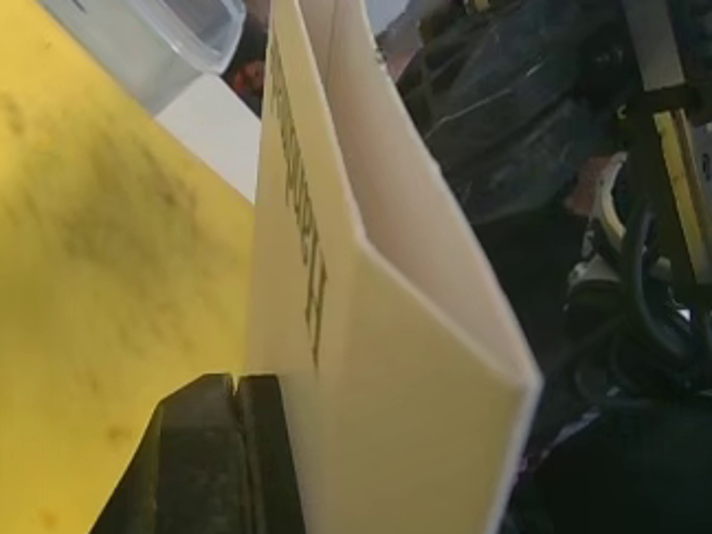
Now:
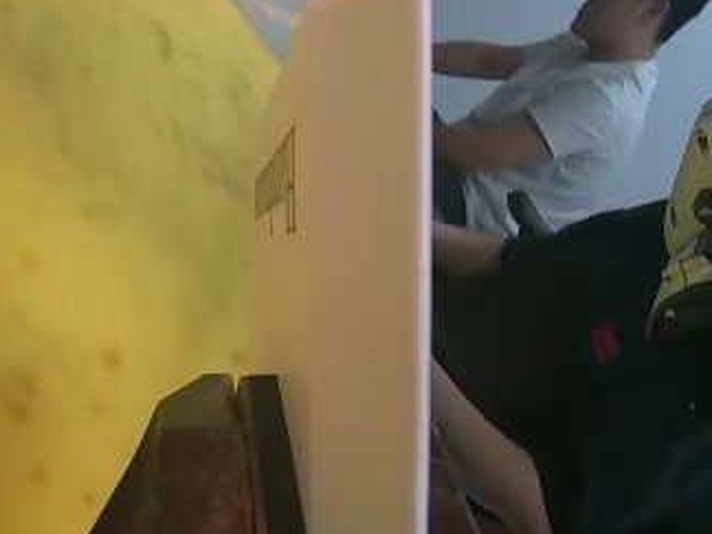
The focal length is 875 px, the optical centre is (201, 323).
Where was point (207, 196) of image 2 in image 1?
[71, 270]
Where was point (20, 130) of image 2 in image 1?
out of view
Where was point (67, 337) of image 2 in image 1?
out of view
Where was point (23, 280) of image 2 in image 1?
out of view
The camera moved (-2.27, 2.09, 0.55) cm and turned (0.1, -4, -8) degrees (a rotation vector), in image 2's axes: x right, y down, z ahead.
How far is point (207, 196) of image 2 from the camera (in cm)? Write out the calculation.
In image 1: (71, 270)
Lens distortion: small
With the camera's turn undone = (71, 270) rotated by (-0.1, 4, 8) degrees = (141, 259)
Parallax in x = 141 - 207 = -66 px
Pixels from centre = 141 - 201 = -60 px
Depth = (focal length × move right - pixels from centre × move ahead) / parallax = (875 × (-2.27) - (-60) × 0.55) / (-66) = (-1986.25 - (-33)) / (-66) = -1953.25 / (-66) = 29.6 cm
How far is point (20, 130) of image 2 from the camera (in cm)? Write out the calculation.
In image 1: out of view, so can't triangulate
Depth ≈ 22.5 cm
